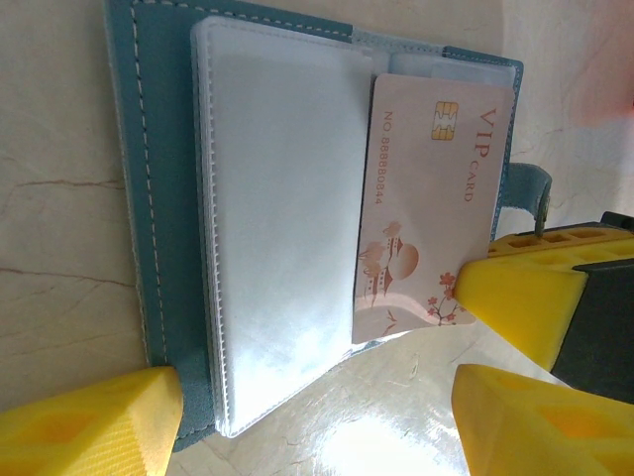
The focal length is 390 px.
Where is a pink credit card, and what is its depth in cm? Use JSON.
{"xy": [426, 197], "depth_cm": 12.2}
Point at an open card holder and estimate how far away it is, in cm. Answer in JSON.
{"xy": [163, 197], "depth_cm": 7.7}
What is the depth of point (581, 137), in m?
0.25
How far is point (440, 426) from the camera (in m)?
0.21
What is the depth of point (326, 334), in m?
0.12
